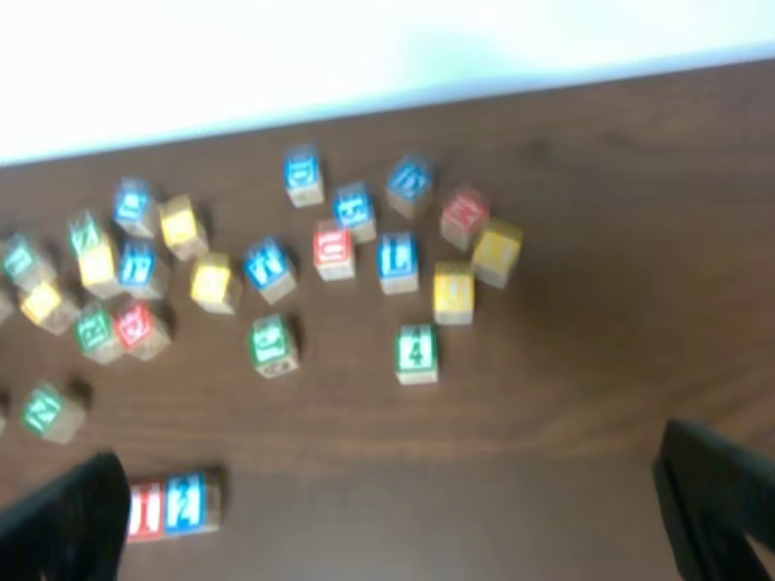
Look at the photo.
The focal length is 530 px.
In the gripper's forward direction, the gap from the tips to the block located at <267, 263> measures 34.3 centimeters.
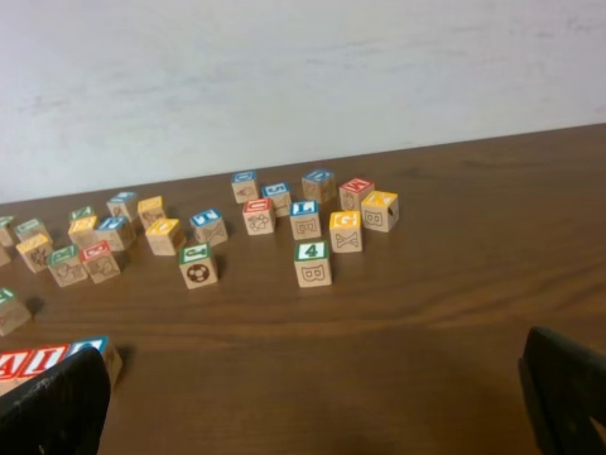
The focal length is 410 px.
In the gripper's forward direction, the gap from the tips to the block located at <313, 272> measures 24.7 centimeters.
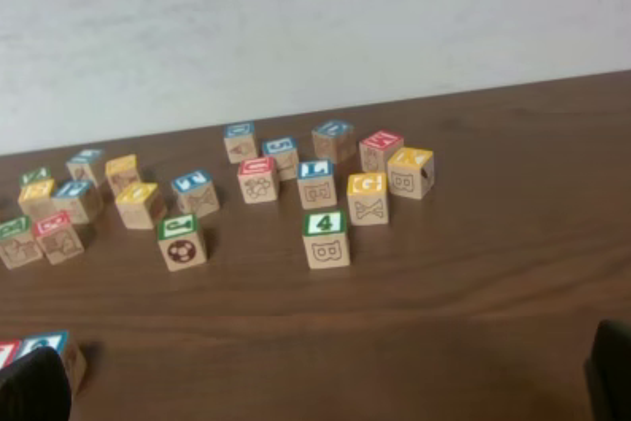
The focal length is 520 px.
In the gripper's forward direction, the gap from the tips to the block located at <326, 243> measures 24.6 centimeters.
